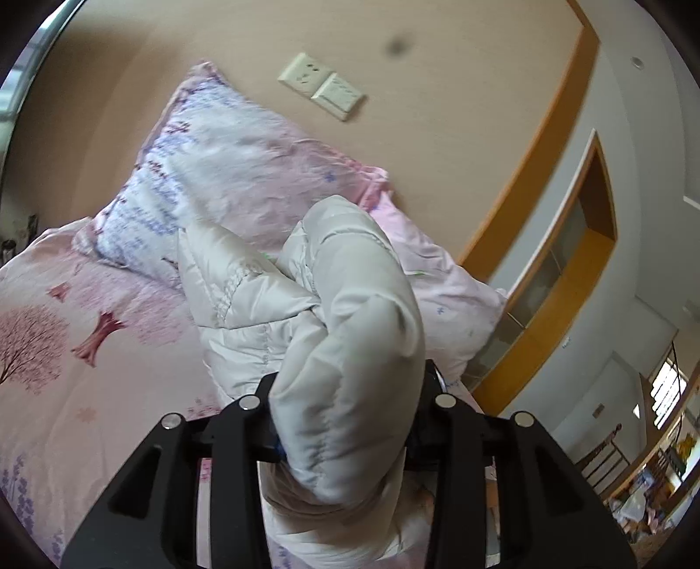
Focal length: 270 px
camera-to-point at (166, 222) distance - 33.8 cm.
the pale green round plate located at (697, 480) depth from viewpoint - Pale green round plate not visible.
Euclidean distance the point at (544, 121) to the point at (208, 175) - 96.8 cm.
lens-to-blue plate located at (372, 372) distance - Blue plate not visible.
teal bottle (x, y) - Teal bottle not visible.
socket plate pixel - (325, 89)
